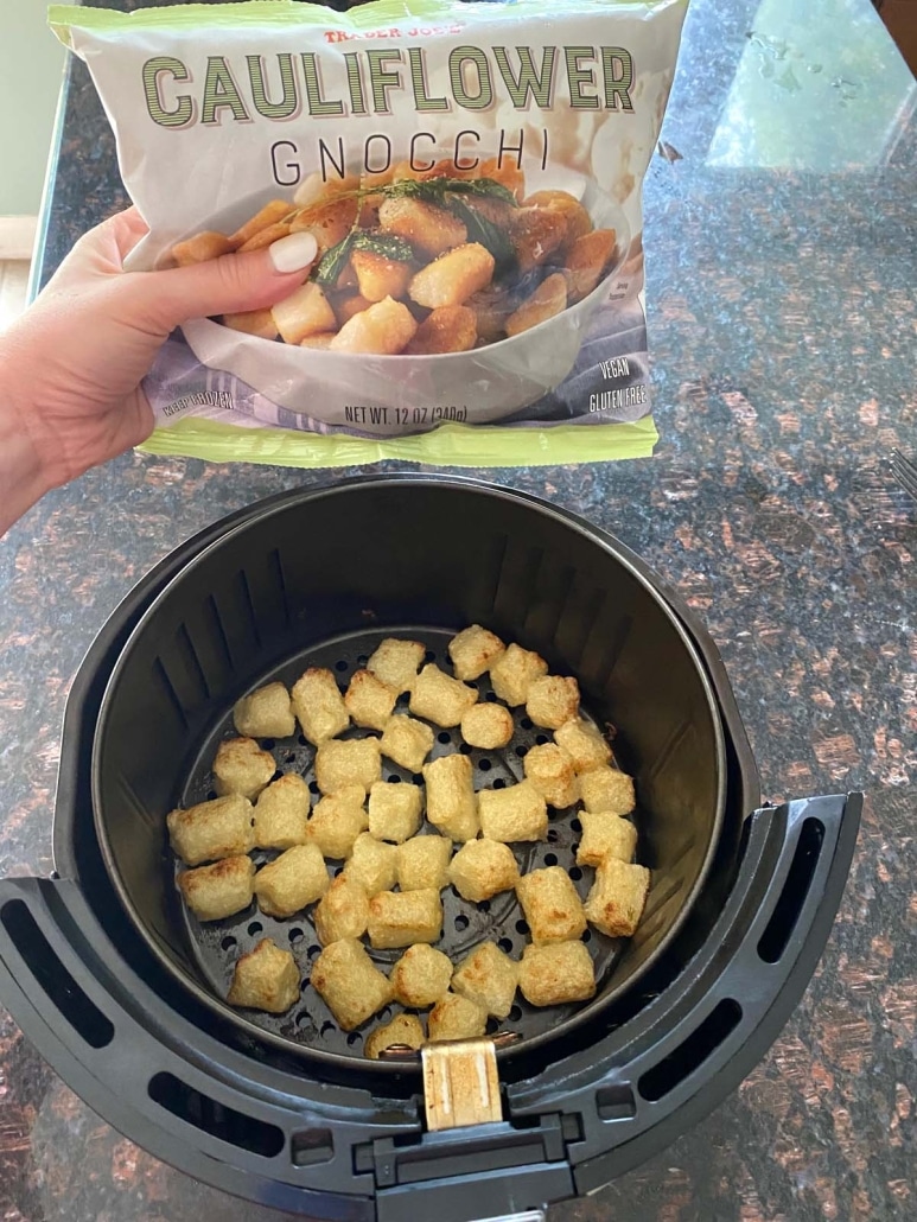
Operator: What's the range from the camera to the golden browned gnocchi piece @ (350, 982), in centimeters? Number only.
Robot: 40.4
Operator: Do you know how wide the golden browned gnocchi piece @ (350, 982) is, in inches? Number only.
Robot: 0.8
